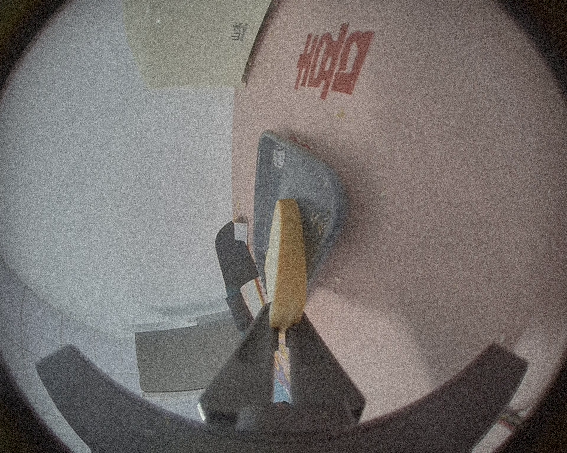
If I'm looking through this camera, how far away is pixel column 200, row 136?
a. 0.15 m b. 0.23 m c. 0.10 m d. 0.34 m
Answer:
d
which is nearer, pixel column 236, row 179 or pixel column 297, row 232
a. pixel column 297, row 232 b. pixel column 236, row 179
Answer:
a
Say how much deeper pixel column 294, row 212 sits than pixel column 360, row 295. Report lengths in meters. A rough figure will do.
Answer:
0.03 m
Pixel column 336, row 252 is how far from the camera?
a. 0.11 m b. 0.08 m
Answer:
b
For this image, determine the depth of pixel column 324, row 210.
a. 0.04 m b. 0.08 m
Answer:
b
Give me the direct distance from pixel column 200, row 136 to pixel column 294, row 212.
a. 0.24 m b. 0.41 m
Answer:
b
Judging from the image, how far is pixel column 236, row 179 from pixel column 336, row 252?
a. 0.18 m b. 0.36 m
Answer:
b
